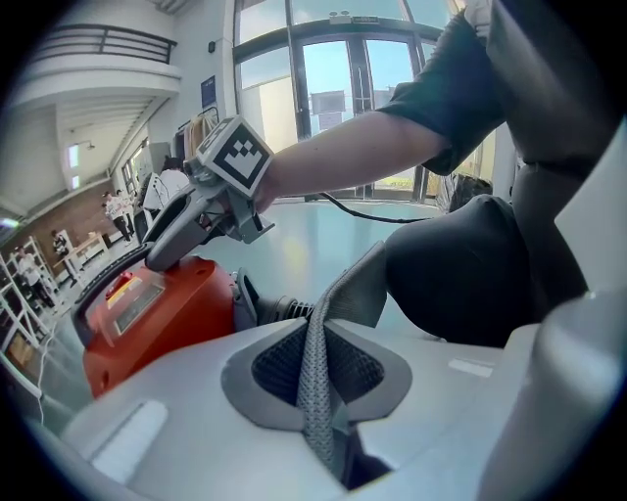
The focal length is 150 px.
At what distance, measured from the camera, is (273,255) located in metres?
0.98

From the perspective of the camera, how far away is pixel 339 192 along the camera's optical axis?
6.054ft

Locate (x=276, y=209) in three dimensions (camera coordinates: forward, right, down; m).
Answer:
(1.774, -0.448, -0.460)

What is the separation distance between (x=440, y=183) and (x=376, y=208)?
908 mm

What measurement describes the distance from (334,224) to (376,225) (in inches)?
14.47

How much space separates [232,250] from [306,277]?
0.68 meters

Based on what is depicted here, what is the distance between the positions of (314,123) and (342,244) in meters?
1.53

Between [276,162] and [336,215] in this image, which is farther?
[336,215]

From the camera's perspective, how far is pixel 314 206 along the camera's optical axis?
5.663 ft

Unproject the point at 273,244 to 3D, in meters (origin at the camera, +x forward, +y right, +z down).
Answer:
(1.107, -0.299, -0.021)

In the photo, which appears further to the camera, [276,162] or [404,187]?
[404,187]

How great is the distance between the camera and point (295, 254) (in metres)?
0.97

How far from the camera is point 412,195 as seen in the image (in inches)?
63.93

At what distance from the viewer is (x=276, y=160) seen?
0.553 ft

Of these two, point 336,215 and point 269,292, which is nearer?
point 269,292

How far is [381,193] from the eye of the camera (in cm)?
172.7

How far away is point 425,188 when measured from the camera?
4.997 ft
